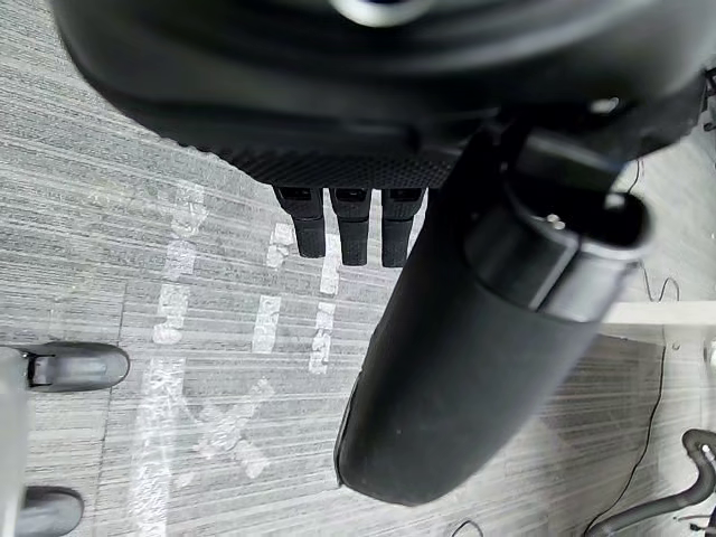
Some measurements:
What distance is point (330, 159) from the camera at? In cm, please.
7.6 cm.
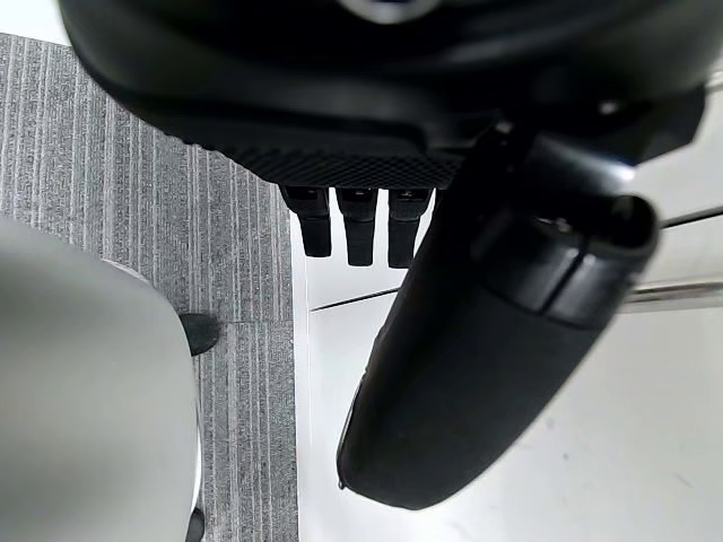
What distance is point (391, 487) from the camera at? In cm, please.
7.2 cm.
